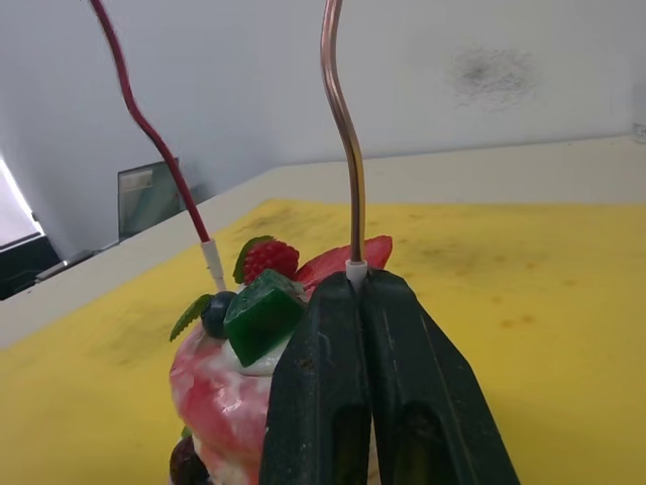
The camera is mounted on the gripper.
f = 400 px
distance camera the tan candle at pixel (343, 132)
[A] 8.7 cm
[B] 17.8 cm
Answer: A
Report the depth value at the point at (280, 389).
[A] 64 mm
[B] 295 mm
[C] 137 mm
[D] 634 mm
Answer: A
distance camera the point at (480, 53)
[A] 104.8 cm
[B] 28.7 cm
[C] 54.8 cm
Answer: C
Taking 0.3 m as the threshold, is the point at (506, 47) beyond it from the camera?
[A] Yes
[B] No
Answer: A
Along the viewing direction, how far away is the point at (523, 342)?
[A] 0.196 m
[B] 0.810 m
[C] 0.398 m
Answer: A
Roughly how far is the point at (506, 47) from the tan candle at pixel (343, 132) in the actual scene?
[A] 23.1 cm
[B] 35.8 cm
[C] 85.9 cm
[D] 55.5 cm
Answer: D
